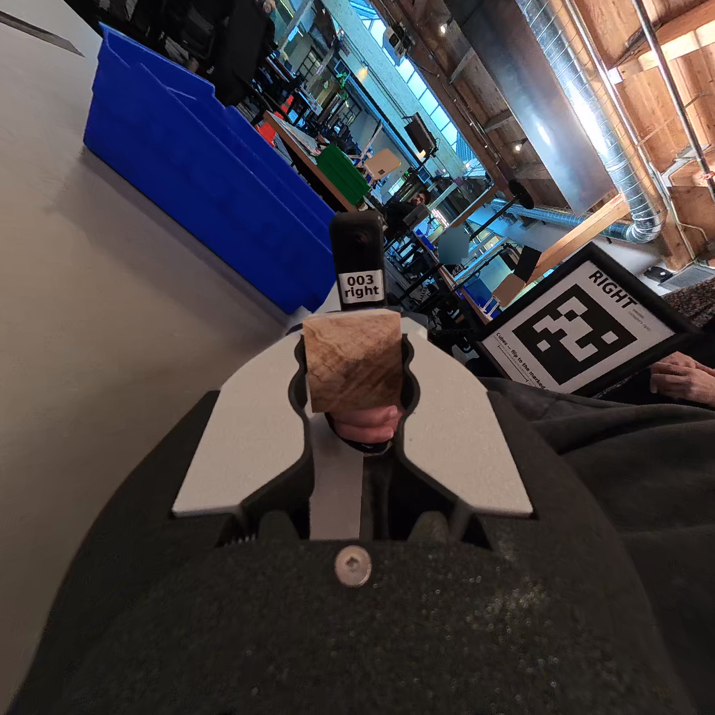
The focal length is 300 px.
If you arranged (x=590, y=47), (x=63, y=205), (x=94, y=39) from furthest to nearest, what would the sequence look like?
1. (x=590, y=47)
2. (x=94, y=39)
3. (x=63, y=205)

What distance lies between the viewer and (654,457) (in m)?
0.299

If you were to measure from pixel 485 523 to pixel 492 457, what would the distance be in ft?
0.056

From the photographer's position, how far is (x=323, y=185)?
1643 millimetres

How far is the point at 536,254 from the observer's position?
222.6cm

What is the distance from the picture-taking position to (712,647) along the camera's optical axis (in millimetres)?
200

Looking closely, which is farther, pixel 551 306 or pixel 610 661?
pixel 551 306

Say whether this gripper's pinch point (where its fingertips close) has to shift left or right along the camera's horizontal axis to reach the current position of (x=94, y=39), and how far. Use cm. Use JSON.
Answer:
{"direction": "left", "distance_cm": 42.0}

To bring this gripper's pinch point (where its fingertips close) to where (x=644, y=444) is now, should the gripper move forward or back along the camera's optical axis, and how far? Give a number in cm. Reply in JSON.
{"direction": "forward", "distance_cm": 16.6}

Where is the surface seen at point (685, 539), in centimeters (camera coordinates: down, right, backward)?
(14.7, 26.5, -24.2)

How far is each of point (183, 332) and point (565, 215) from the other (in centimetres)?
594.3

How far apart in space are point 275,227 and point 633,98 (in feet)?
15.692

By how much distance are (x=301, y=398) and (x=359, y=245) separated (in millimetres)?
190

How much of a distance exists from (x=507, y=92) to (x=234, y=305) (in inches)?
176.36

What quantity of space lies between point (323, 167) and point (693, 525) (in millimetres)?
1773

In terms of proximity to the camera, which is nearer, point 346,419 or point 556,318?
point 346,419

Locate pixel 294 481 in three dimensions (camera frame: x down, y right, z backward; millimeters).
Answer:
(29, -14, -69)

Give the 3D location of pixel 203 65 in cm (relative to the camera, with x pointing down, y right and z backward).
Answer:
(-277.9, -146.5, -285.4)

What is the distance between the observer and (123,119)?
28.4 centimetres

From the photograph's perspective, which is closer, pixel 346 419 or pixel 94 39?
pixel 346 419

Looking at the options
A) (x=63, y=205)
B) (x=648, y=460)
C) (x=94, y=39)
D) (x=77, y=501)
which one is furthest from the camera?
(x=94, y=39)

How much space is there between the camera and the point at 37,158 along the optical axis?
9.82 inches

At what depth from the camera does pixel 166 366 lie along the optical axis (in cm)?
21.9

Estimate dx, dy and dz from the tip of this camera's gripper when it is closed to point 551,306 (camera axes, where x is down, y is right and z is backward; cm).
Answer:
(-9.9, 41.6, -49.8)

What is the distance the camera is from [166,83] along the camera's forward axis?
352 mm

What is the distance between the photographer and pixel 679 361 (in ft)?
2.494

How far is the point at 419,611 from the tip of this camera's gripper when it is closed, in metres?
0.110
